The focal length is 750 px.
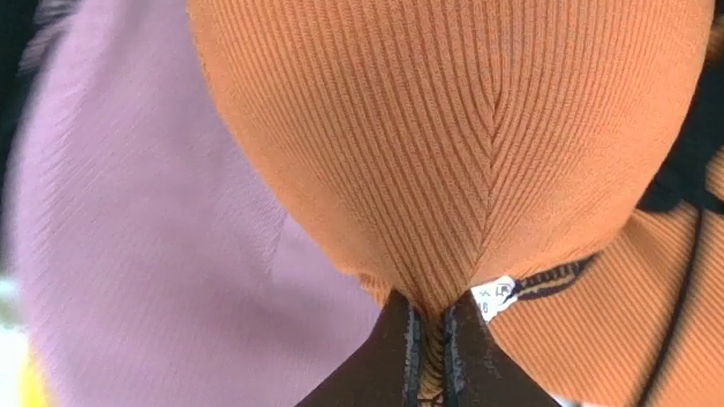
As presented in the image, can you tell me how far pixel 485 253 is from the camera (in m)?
0.116

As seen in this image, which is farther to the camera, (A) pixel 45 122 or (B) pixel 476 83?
(A) pixel 45 122

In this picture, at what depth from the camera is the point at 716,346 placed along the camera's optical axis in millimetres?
201

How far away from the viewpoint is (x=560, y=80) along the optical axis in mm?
107

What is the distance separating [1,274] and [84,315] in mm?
73

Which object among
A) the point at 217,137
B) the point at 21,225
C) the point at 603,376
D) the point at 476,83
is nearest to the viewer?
the point at 476,83

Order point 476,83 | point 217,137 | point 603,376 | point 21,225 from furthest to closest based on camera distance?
1. point 603,376
2. point 217,137
3. point 21,225
4. point 476,83

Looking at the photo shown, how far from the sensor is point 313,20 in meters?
0.108

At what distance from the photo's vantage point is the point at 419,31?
105mm

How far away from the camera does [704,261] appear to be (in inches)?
7.70

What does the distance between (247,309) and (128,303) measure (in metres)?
0.030

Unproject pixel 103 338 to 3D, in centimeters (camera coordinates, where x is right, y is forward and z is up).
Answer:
(-5.4, 16.4, -2.8)

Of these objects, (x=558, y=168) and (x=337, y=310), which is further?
(x=337, y=310)

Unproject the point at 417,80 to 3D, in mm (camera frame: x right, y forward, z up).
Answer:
(8, 107, 18)

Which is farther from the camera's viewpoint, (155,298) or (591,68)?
(155,298)

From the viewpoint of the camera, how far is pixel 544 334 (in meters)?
0.218

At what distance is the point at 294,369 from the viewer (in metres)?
0.191

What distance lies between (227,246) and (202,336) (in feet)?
0.074

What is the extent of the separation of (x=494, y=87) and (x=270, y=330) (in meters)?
0.106

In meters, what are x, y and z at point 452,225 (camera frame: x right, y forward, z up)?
(0.014, 0.113, -0.003)

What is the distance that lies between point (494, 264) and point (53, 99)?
9.7 cm

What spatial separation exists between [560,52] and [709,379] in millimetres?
141

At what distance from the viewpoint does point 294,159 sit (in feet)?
0.391
